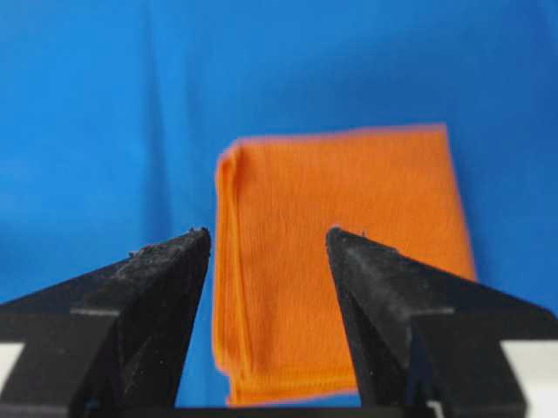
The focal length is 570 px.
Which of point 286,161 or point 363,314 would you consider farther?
point 286,161

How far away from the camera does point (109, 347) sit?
0.273 feet

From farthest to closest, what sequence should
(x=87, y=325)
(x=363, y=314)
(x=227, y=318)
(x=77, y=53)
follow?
(x=77, y=53), (x=227, y=318), (x=363, y=314), (x=87, y=325)

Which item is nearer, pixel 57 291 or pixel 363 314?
pixel 57 291

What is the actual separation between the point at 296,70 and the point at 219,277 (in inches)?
6.28

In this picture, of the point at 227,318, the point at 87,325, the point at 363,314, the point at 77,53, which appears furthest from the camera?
the point at 77,53

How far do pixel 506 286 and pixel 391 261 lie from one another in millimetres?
244

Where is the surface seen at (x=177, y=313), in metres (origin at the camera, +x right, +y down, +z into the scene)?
(-0.022, 0.022, 0.129)

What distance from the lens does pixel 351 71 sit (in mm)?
396

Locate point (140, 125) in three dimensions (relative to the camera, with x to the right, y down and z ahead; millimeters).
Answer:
(-95, -64, 399)

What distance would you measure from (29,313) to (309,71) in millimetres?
339

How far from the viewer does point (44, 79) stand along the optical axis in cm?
42.4

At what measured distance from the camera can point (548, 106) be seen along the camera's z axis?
369 mm

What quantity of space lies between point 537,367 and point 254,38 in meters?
0.38

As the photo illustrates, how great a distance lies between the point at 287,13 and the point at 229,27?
0.04m

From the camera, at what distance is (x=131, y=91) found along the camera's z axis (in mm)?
411

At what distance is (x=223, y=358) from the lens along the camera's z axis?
32.7 cm

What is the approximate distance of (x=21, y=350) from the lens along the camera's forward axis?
0.08 meters

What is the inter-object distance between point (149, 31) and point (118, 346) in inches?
15.16

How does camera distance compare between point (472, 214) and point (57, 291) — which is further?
point (472, 214)

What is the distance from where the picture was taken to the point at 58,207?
15.04 inches

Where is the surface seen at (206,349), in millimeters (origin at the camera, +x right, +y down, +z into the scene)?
(-41, 78, 334)

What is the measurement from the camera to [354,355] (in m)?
0.13
